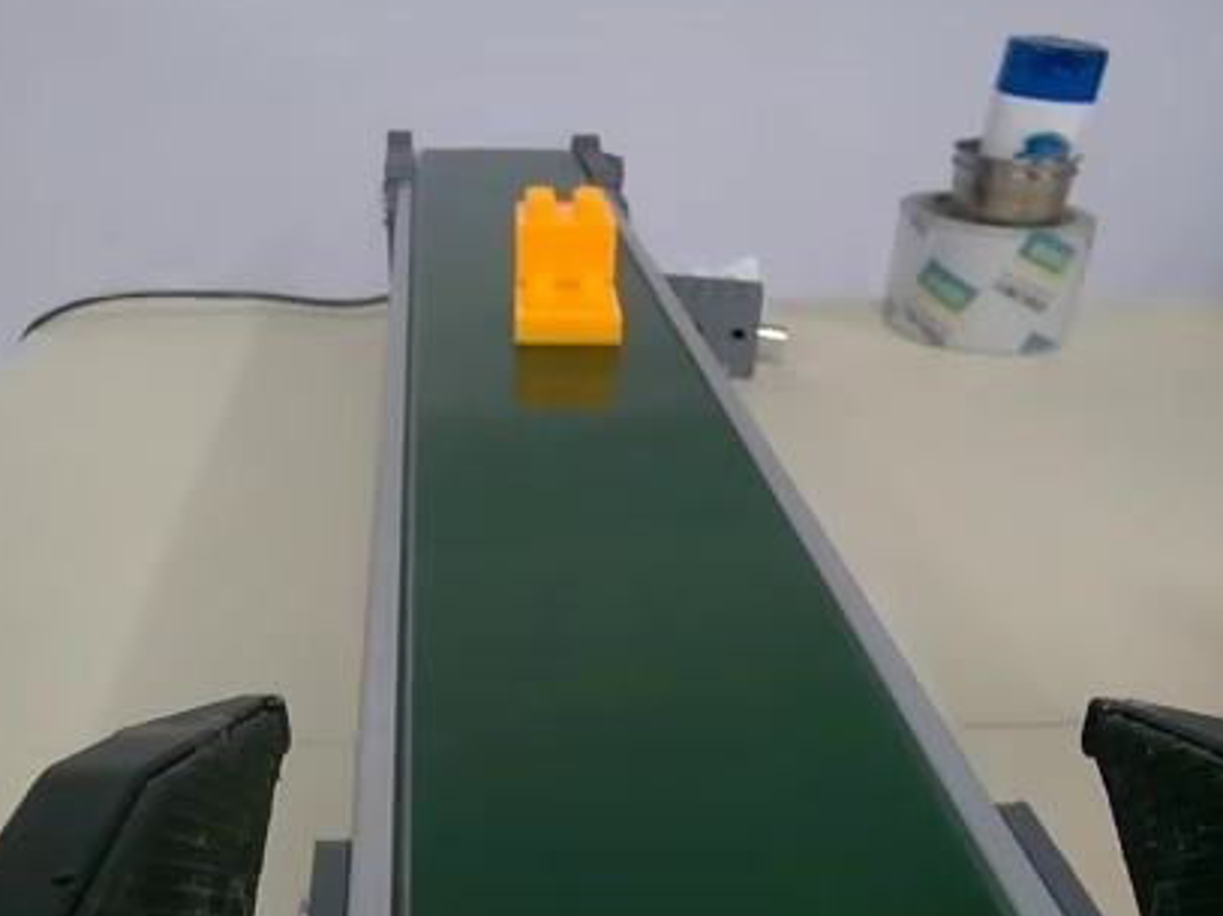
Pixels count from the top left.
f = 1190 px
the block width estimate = 29 mm
